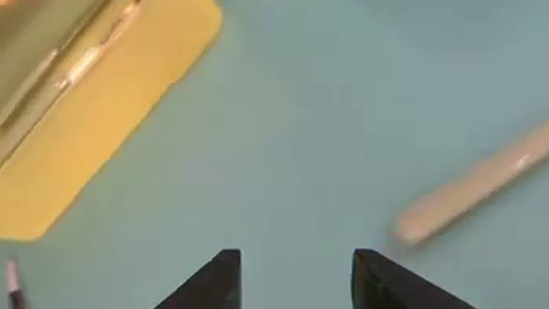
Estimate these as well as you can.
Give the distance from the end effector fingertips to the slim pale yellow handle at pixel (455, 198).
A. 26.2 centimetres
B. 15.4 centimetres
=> B
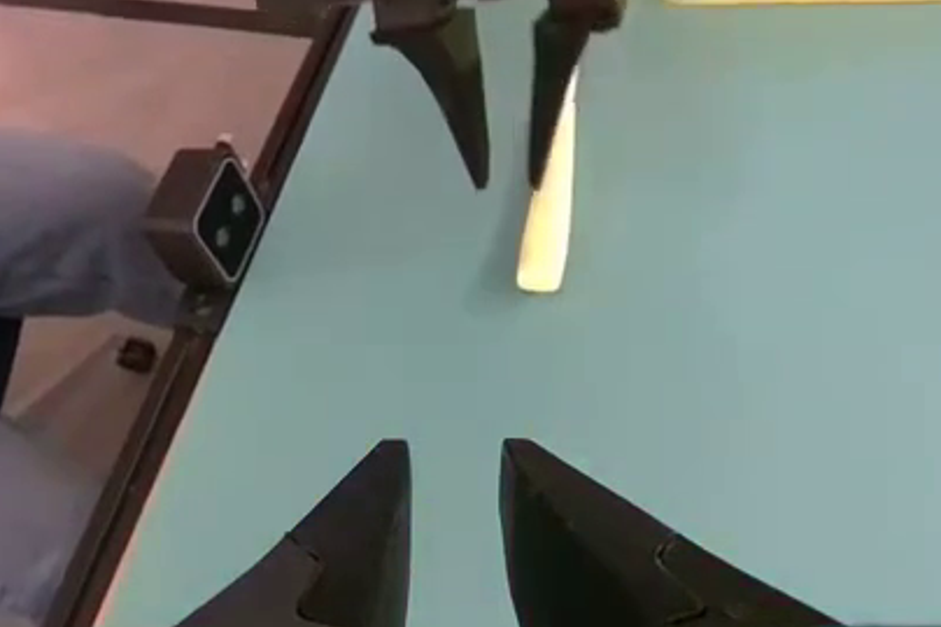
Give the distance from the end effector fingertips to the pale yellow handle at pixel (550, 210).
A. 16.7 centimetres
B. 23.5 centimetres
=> B
